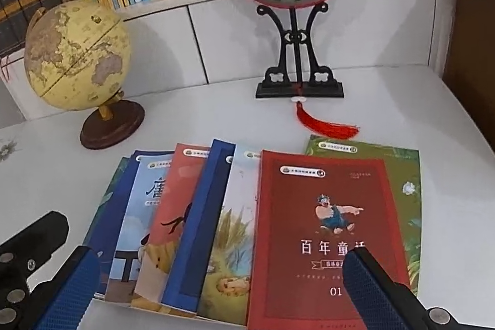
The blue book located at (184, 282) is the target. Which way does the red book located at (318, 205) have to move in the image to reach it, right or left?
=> left
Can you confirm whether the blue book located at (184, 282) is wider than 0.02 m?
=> yes
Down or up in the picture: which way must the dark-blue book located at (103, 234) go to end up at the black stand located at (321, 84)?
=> up
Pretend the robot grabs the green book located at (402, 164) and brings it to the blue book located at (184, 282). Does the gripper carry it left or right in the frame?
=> left
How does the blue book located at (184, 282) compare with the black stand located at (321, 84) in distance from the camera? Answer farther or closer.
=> closer
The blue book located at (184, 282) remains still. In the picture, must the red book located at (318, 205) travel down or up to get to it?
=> down
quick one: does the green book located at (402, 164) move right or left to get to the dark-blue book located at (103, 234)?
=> left
